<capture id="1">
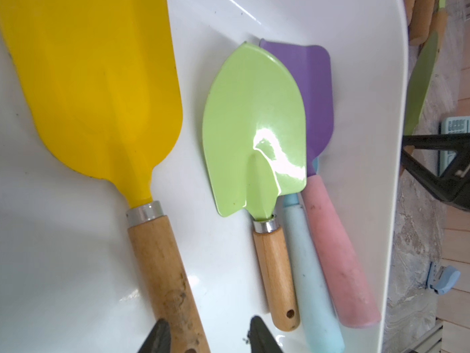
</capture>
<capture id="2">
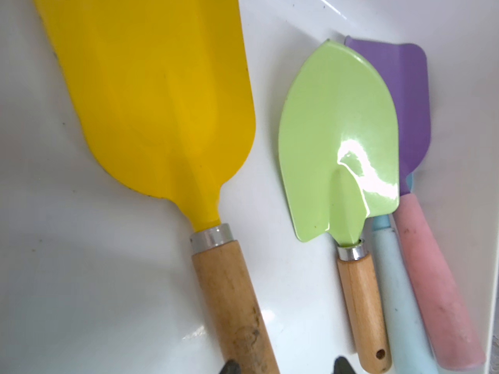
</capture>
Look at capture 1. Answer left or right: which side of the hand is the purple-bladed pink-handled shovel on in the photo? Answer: right
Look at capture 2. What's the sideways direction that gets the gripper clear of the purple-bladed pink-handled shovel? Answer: left
